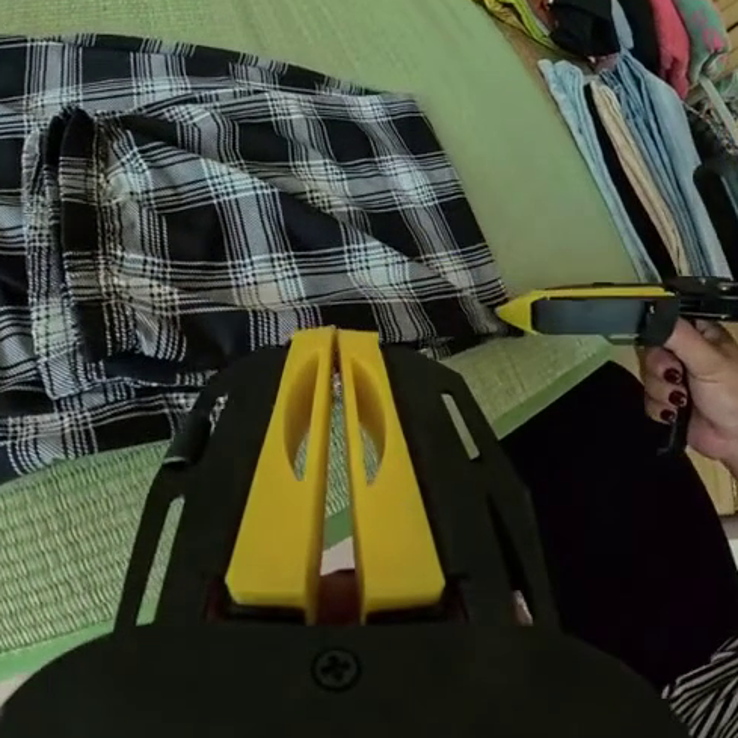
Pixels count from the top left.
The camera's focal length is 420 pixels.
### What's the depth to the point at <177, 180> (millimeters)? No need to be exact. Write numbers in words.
two hundred forty-one millimetres

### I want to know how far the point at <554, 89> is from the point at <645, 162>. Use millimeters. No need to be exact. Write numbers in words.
two hundred twelve millimetres

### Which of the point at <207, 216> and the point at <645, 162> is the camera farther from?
the point at <645, 162>

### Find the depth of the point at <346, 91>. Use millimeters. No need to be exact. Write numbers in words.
three hundred forty-seven millimetres

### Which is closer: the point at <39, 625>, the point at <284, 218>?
the point at <39, 625>

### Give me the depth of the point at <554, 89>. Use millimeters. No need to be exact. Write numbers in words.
six hundred ten millimetres

